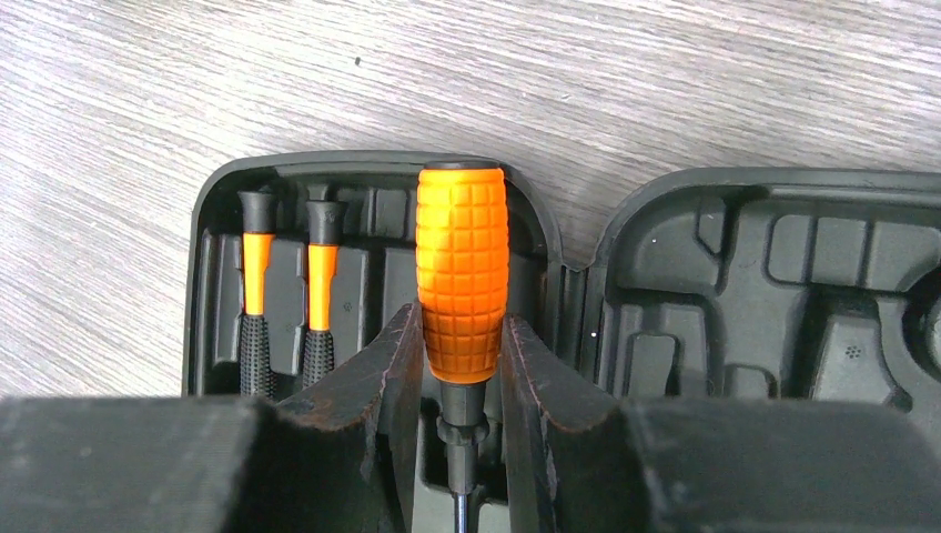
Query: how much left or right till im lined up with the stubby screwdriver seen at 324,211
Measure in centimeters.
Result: left: 5.1 cm
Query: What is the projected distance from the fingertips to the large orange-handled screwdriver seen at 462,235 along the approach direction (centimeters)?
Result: 0.6 cm
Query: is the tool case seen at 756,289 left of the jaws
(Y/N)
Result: N
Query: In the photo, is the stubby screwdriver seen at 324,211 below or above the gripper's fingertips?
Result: above
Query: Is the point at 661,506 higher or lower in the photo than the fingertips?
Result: lower
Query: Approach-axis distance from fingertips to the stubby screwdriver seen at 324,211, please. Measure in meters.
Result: 0.043 m
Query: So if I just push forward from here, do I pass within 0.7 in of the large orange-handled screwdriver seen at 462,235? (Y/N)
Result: N
